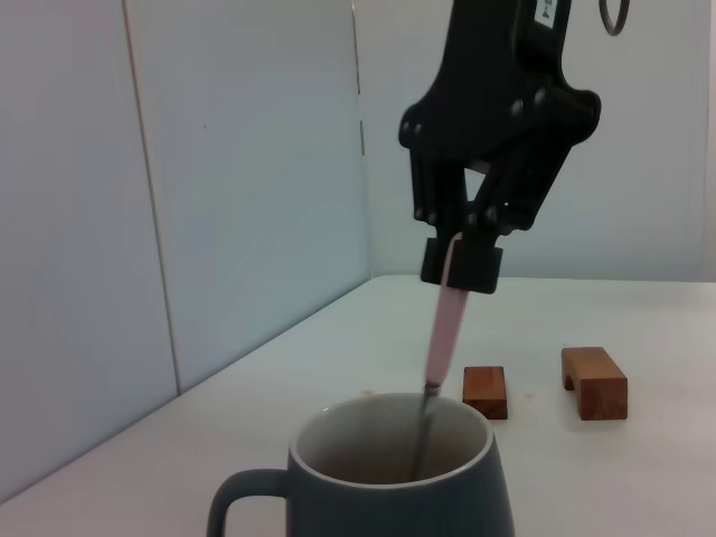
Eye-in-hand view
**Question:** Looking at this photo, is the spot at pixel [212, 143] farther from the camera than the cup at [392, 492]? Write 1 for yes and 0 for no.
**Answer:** 1

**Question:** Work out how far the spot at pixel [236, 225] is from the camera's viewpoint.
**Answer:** 633 mm

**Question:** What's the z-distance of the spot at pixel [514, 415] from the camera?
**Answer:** 471 mm

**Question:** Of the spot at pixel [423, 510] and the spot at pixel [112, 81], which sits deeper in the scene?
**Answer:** the spot at pixel [112, 81]

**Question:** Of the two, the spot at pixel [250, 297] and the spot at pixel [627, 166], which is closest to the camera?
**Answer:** the spot at pixel [250, 297]

